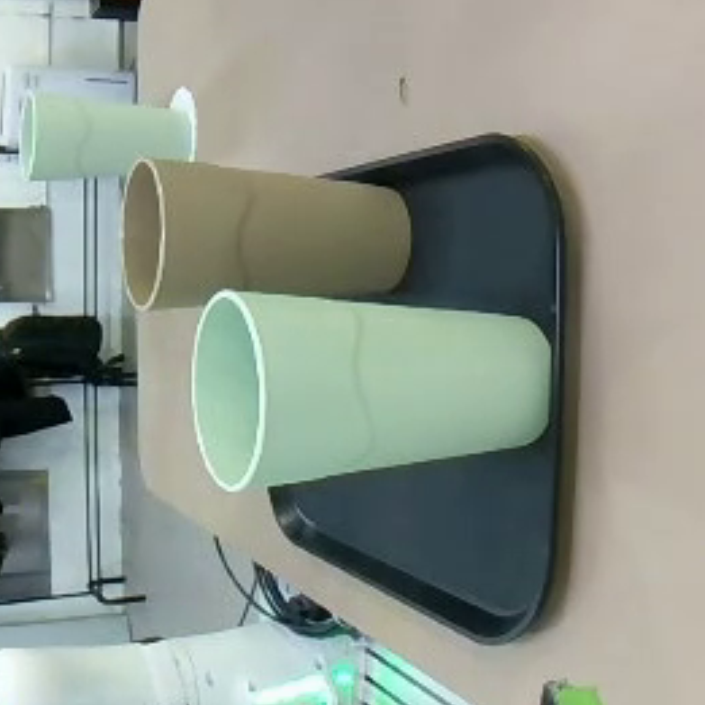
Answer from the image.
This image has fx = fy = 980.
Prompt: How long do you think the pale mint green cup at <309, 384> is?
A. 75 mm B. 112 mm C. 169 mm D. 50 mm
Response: C. 169 mm

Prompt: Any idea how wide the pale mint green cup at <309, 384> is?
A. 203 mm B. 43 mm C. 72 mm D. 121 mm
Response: C. 72 mm

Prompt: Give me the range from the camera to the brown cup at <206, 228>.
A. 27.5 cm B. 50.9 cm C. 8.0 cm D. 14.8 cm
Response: B. 50.9 cm

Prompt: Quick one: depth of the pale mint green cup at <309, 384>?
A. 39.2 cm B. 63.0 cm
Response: A. 39.2 cm

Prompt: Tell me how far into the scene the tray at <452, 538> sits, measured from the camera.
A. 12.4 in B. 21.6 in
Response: B. 21.6 in

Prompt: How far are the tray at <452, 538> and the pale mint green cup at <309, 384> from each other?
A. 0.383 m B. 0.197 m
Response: B. 0.197 m

